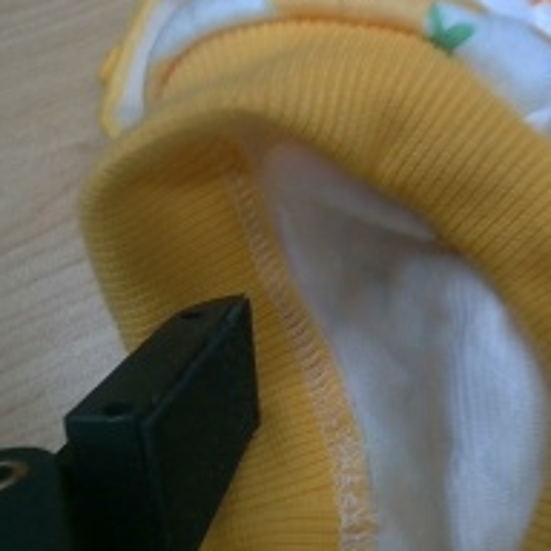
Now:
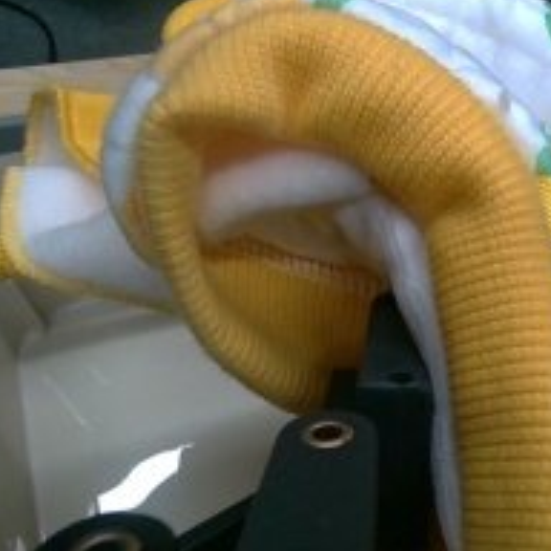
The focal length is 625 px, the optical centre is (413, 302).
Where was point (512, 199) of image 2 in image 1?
moved
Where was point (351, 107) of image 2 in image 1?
moved
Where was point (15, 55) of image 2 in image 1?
out of view
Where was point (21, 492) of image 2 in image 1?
out of view
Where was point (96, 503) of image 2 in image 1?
out of view
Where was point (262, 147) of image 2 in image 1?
moved
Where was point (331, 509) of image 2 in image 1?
on the gripper
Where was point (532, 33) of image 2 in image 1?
moved
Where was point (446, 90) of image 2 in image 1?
moved
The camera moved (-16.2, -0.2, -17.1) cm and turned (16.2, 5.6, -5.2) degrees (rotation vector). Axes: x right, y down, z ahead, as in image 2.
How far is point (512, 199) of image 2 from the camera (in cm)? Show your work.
Same point in image 1: it moved, so can't triangulate
Estimated depth ≈ 7.6 cm
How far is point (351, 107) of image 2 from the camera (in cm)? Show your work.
Same point in image 1: it moved, so can't triangulate
Estimated depth ≈ 7.8 cm
